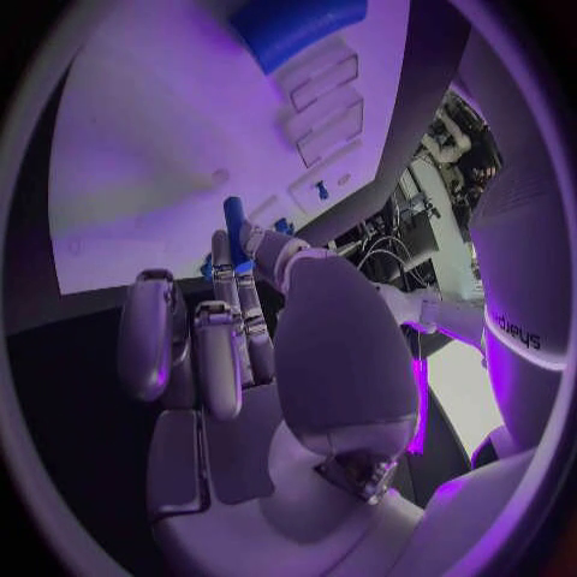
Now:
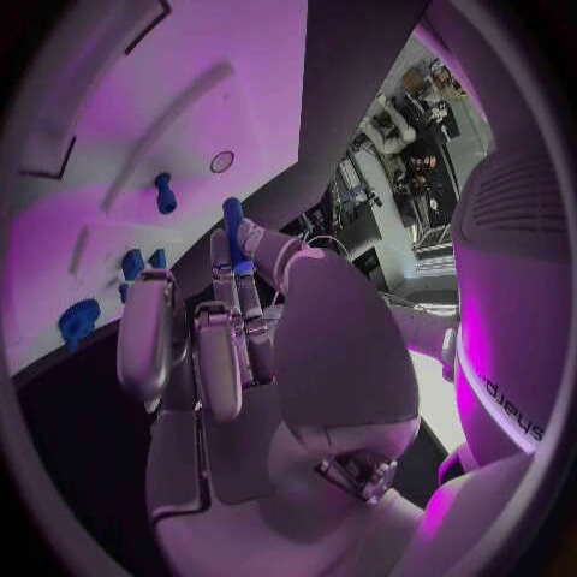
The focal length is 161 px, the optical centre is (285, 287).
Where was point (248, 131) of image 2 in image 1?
[355, 164]
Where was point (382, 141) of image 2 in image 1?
[439, 150]
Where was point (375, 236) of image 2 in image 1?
[433, 248]
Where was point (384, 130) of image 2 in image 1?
[440, 138]
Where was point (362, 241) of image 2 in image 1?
[419, 251]
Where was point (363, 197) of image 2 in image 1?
[421, 207]
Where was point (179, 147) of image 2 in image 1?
[330, 168]
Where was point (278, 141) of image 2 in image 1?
[366, 168]
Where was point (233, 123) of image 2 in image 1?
[351, 160]
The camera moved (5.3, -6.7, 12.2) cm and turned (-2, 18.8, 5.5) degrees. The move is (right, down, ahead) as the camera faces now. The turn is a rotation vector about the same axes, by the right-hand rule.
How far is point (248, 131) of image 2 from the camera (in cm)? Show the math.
Match in image 1: (355, 164)
Lens distortion: too large to triangulate
Estimated depth ~ 10.8 cm
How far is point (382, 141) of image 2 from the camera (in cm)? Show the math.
Match in image 1: (439, 150)
Lens distortion: too large to triangulate
Estimated depth ~ 165.0 cm
